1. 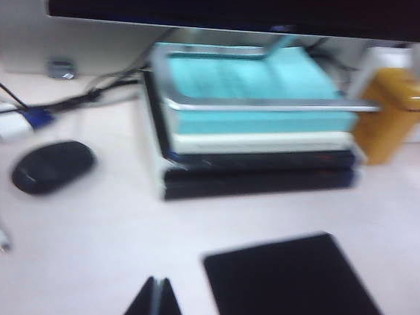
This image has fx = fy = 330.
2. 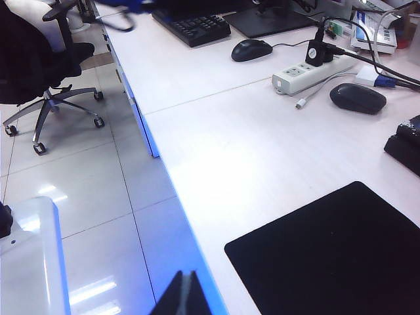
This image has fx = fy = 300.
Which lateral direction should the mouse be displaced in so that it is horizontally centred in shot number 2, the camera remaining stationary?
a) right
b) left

b) left

